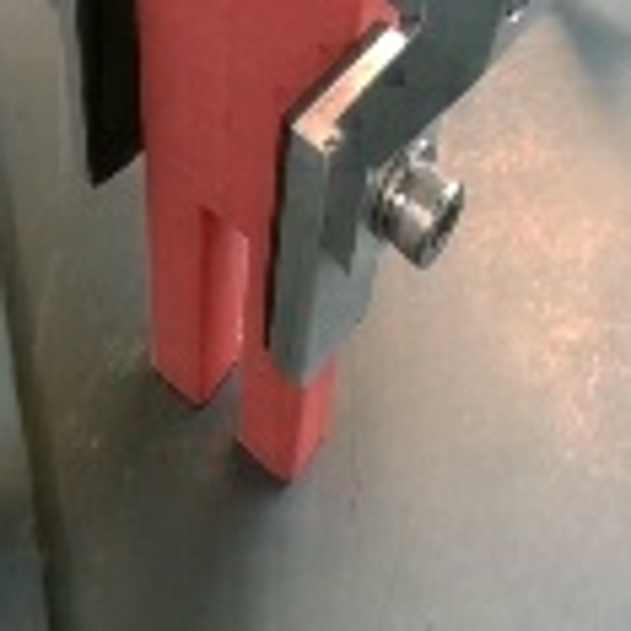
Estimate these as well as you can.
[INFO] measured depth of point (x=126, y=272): 0.209 metres
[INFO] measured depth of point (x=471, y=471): 0.193 metres
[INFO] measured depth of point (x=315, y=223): 0.124 metres
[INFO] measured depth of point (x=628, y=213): 0.237 metres
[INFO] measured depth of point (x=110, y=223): 0.217 metres
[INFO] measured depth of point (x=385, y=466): 0.190 metres
